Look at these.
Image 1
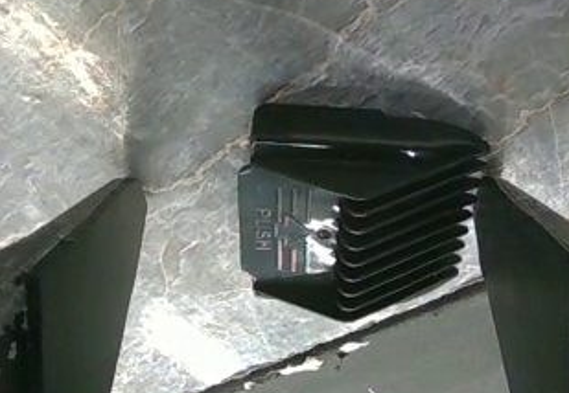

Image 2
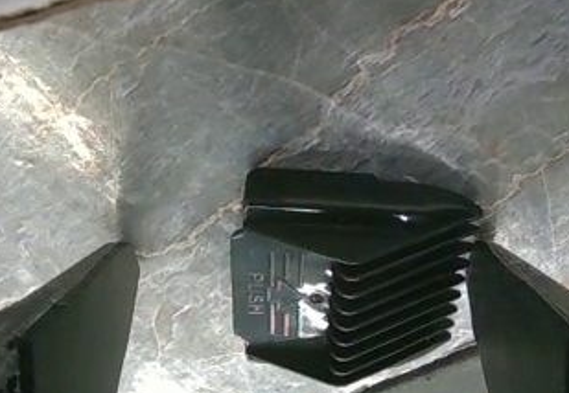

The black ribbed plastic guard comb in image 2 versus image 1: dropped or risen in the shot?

dropped

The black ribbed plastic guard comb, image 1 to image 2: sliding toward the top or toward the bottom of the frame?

toward the bottom

